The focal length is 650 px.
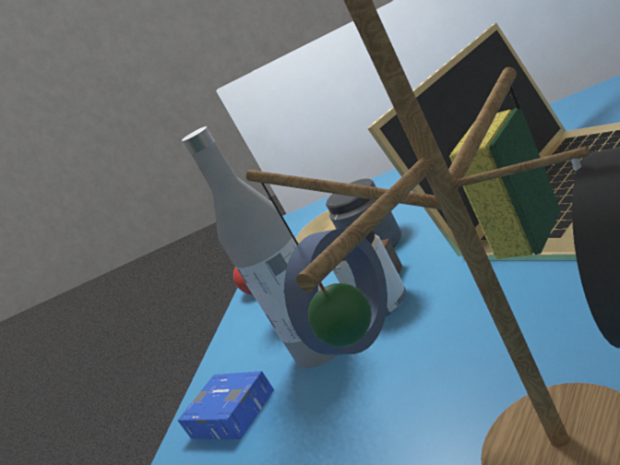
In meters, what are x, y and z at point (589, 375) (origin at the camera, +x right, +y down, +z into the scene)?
(0.239, 0.122, 0.542)

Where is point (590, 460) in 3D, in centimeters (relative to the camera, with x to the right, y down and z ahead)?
(20.0, 16.3, 45.2)

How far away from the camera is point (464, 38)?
48.53 inches

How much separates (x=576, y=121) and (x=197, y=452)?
75.2 centimetres

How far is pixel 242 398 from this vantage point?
729 mm

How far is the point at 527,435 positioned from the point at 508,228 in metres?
0.163

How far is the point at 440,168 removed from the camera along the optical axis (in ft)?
1.292

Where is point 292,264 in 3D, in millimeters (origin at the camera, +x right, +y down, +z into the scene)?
(-13, 24, 495)

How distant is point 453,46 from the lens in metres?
1.243

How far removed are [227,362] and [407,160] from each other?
0.366 metres

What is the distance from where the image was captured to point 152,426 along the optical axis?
254.8cm

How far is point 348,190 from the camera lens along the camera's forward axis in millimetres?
444

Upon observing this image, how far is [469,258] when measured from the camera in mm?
418

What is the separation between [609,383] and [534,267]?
0.711 feet

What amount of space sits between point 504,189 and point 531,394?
152mm

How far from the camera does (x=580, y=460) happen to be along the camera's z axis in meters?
0.456

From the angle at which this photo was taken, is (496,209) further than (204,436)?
No

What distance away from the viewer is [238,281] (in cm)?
101.6

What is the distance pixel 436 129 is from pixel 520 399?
1.320 ft
